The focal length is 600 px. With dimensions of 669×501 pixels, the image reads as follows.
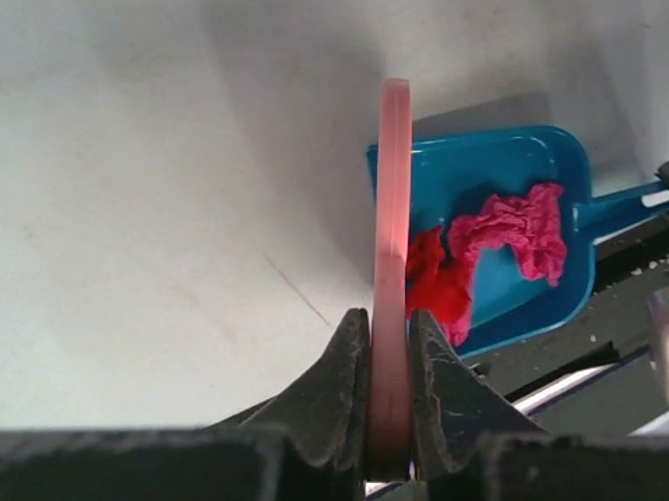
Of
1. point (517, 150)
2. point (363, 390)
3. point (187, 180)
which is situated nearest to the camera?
point (363, 390)

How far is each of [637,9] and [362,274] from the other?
209mm

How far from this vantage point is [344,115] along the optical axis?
28.1cm

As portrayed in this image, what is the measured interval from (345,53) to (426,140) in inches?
2.30

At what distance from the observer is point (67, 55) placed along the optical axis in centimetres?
24.3

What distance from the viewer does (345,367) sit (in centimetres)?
10.2

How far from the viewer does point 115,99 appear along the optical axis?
0.25m

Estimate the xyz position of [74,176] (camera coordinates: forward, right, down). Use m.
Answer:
(0.256, -0.104, -0.030)

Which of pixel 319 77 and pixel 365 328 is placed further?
pixel 319 77

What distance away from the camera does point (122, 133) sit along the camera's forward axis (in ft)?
0.84

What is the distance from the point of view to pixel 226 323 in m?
0.29

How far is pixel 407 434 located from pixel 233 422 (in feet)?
0.81

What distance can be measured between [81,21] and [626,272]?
322 millimetres

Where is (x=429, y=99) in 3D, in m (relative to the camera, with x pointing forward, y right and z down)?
(0.290, 0.047, -0.074)

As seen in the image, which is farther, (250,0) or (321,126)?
(321,126)

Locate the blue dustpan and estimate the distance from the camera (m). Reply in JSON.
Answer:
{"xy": [525, 163], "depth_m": 0.315}

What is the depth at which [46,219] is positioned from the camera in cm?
25.8

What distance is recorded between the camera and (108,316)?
27.6cm

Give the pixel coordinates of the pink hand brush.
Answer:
(394, 219)
